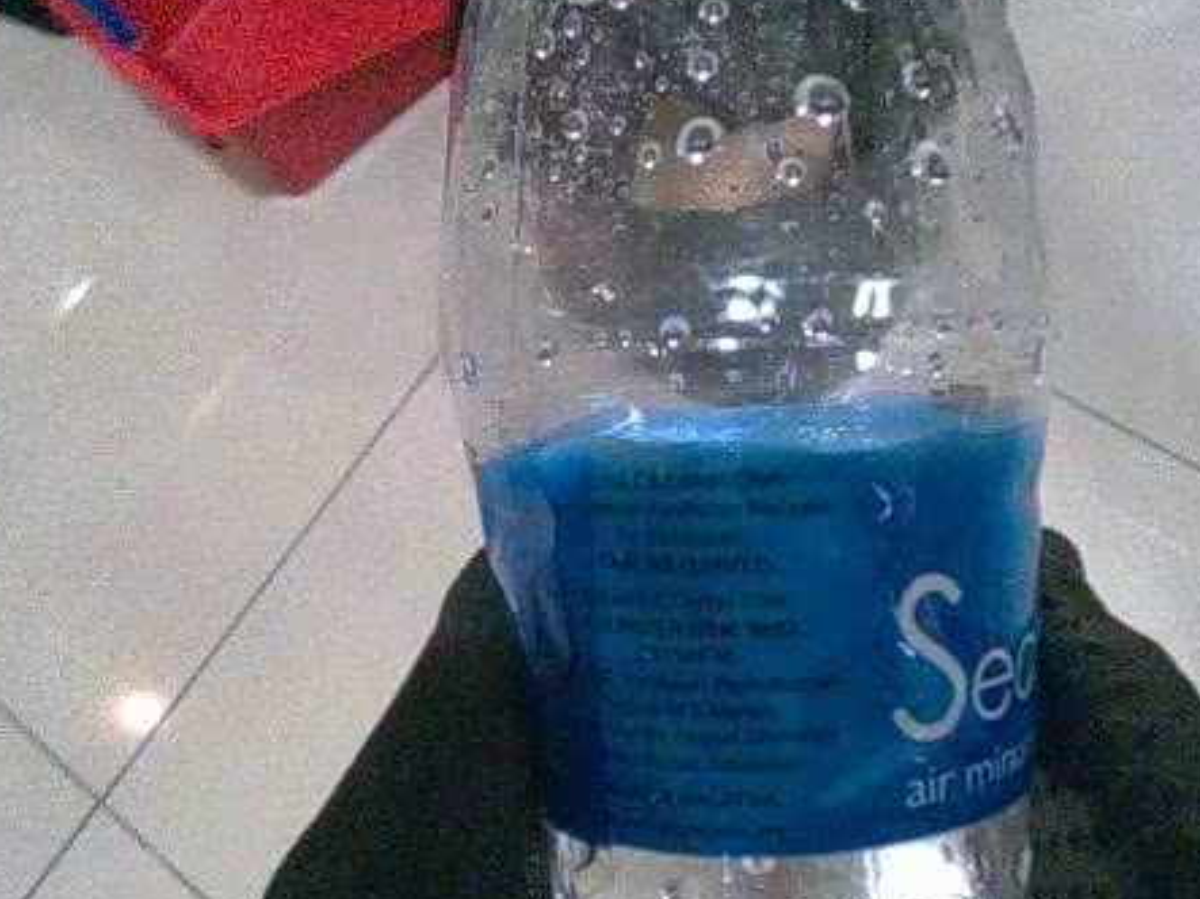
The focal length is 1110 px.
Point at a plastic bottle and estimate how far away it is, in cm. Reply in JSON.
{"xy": [748, 323], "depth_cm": 7.3}
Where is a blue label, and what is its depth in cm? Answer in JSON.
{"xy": [773, 605], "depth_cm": 6.7}
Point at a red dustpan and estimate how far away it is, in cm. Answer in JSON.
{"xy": [291, 12], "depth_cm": 81.4}
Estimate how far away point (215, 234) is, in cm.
79.0
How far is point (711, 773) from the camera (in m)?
0.070
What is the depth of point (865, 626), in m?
0.068
